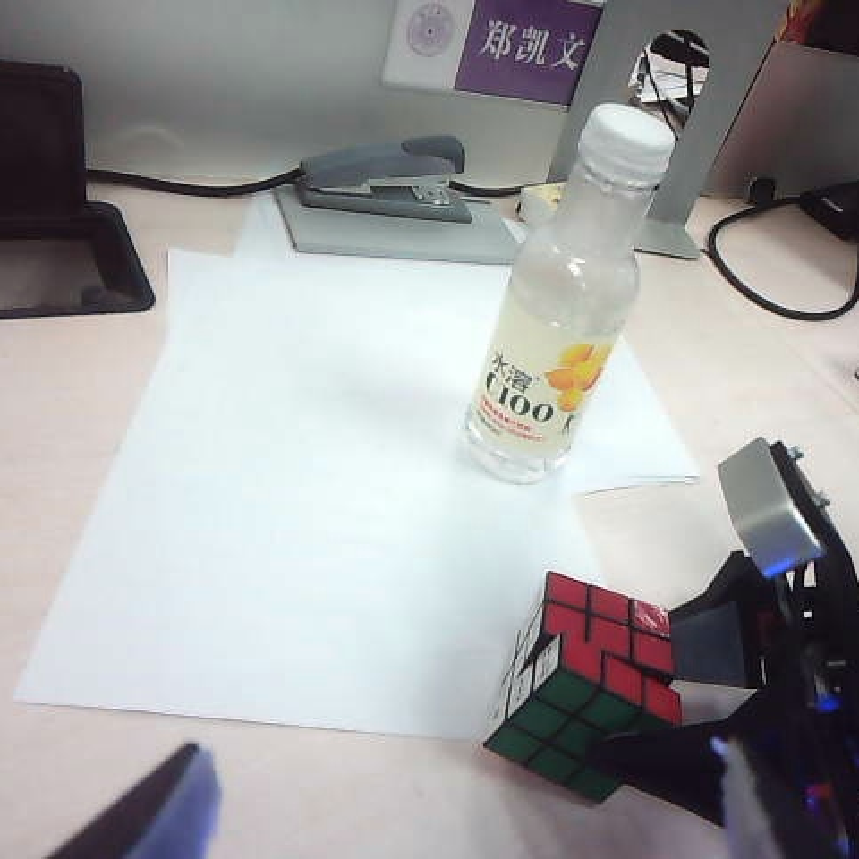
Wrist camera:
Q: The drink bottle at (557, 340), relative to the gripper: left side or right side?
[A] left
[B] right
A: [B]
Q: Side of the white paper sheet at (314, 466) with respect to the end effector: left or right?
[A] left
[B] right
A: [A]
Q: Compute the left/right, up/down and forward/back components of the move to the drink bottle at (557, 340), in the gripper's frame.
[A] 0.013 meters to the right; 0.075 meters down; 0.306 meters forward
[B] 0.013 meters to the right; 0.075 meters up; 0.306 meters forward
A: [A]
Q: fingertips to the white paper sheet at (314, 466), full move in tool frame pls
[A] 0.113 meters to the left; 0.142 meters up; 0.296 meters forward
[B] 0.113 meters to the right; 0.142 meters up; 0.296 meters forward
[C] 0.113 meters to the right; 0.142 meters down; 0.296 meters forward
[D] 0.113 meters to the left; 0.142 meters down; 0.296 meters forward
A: [D]
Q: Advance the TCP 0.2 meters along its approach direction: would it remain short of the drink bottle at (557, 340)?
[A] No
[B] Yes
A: [B]
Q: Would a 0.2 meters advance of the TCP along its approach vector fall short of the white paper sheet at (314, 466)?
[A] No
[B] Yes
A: [B]
